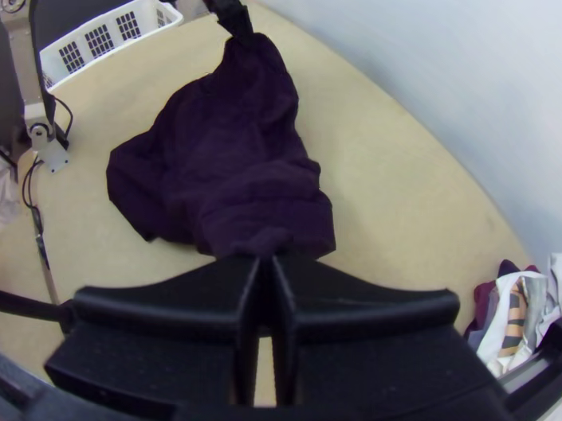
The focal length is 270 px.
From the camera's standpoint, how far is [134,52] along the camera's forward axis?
0.576 m

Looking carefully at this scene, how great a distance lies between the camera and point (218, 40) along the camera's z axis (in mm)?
591

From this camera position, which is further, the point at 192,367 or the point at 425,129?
the point at 425,129

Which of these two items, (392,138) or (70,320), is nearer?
(70,320)

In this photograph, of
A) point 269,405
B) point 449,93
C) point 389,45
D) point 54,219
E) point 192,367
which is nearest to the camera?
point 192,367

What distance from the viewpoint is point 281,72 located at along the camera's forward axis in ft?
1.191

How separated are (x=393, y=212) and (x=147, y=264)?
0.392m

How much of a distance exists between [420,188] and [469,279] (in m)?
0.189

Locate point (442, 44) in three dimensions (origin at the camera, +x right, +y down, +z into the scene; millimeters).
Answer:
(313, -303, 381)

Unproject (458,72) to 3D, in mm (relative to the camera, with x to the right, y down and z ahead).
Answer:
(346, -250, 393)

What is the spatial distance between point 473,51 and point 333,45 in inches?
14.88

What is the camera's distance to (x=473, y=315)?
35.4 centimetres

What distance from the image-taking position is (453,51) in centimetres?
37.3

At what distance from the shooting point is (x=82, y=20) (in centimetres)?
78.3

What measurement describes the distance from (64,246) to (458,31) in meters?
0.802

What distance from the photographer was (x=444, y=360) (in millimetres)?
35

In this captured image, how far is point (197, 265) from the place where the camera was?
1.236 ft

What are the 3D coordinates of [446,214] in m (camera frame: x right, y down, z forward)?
(0.295, 0.015, 0.424)

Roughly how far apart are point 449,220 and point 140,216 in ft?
1.674

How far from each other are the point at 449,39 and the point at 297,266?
0.532 meters

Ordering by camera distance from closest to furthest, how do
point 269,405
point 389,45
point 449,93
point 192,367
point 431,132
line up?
1. point 192,367
2. point 269,405
3. point 449,93
4. point 389,45
5. point 431,132

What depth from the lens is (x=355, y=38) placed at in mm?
539
